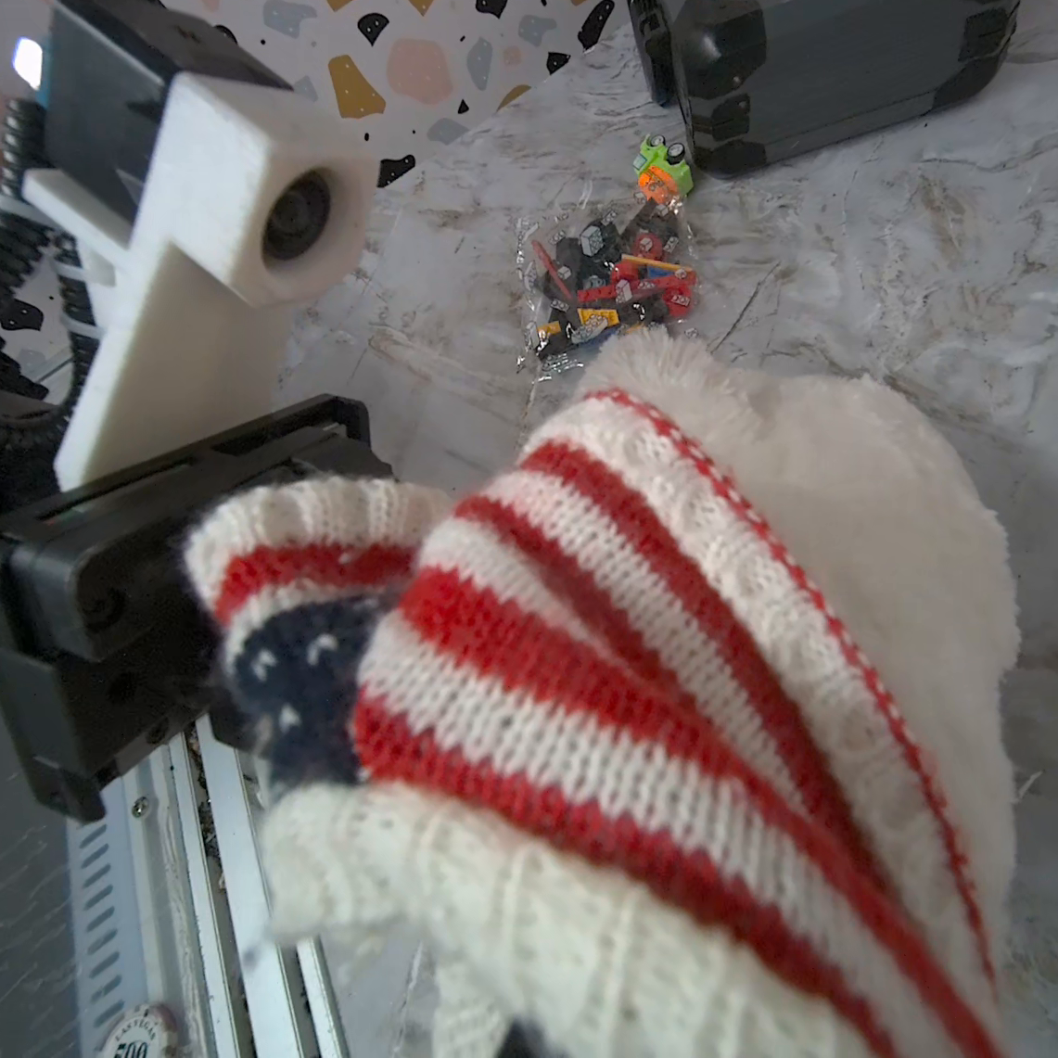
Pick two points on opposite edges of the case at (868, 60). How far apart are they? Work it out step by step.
Real size: about 24.4 cm
Opposite edges: (643, 60), (1001, 60)
Apparent size = 1001 - 643 = 358 px
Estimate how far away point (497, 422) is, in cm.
41.9
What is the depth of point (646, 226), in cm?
42.4
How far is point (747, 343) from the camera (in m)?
0.397
